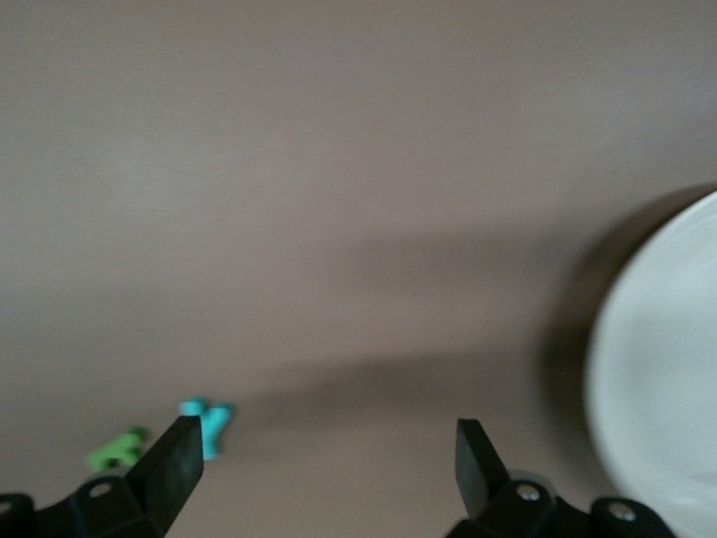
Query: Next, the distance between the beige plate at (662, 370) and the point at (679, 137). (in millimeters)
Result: Best guess: 120 mm.
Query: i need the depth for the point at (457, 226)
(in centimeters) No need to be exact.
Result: About 22 cm.
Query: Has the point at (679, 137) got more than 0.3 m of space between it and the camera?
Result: no
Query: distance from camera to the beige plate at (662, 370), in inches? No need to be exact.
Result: 9 in.
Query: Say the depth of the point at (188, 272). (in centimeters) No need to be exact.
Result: Close to 23 cm.
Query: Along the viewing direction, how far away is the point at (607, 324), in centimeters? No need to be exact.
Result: The point at (607, 324) sits about 21 cm away.
